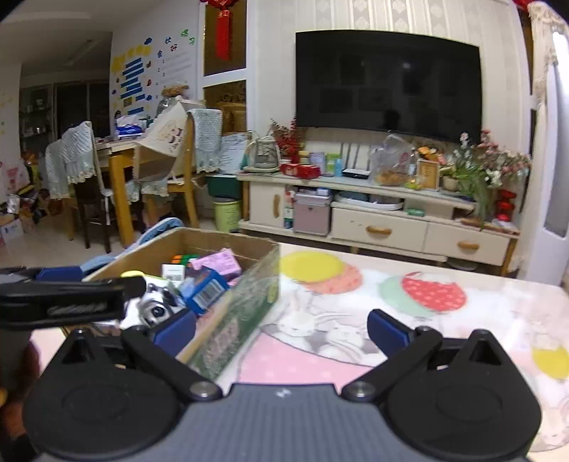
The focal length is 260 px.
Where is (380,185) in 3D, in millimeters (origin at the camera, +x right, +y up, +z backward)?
(501, 331, -1279)

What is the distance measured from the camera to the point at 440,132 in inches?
46.89

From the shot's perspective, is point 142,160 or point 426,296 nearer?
point 426,296

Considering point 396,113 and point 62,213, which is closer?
point 396,113

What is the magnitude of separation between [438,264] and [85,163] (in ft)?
6.689

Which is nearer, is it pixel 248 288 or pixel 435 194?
pixel 248 288

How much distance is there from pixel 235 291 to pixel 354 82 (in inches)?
57.64

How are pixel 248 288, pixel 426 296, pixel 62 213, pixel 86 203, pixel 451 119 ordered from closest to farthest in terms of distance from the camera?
pixel 248 288, pixel 426 296, pixel 451 119, pixel 86 203, pixel 62 213

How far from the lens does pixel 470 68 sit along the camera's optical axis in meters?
0.942

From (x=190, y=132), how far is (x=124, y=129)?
17.06 inches

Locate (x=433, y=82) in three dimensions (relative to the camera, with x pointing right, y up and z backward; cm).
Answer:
(83.3, 92.9, -108.1)

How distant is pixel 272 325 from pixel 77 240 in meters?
2.081

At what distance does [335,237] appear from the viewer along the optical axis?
140.5 cm

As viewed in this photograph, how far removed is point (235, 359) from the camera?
1.009 feet

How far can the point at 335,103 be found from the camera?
135.2 centimetres

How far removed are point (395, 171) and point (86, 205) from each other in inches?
79.92

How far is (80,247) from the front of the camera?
1520 millimetres

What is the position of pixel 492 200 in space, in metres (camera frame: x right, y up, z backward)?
(1.164, 0.270, -1.120)

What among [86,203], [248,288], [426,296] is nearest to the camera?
[248,288]

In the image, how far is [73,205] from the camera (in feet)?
5.033

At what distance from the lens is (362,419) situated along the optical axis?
4.6cm

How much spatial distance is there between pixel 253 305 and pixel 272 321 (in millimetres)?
59

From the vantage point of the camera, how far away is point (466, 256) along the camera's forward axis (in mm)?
1163
